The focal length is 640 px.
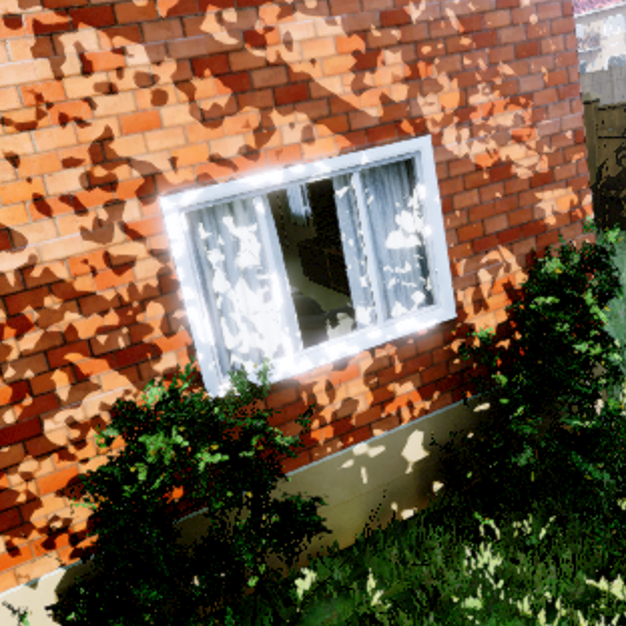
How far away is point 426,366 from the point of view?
500cm

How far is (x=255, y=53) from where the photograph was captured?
393cm

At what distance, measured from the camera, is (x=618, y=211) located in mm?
10920

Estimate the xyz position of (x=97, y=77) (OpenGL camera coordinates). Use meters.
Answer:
(-1.25, 1.37, -3.58)

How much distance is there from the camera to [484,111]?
187 inches

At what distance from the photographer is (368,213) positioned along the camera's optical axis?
468cm

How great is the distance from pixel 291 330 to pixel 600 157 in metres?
8.51

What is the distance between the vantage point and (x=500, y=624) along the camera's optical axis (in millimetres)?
4110

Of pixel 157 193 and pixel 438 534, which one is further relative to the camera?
pixel 438 534

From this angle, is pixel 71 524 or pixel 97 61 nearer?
pixel 97 61

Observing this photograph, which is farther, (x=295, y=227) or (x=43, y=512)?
(x=295, y=227)

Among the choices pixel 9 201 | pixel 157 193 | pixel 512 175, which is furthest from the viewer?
pixel 512 175

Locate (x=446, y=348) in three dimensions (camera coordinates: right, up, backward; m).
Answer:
(1.03, -0.25, -5.05)

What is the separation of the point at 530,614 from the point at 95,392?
9.73 feet

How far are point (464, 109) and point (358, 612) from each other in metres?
3.56

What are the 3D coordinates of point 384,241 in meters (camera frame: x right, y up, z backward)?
(0.53, 0.55, -4.77)

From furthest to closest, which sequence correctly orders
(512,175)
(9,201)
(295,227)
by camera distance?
1. (295,227)
2. (512,175)
3. (9,201)

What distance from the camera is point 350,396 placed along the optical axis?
15.6ft

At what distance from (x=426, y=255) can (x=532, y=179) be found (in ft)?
3.50

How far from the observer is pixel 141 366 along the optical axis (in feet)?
13.3

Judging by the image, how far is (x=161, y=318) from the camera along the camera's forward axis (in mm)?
4047

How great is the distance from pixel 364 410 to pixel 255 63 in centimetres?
257

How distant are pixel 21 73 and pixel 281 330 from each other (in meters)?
2.25
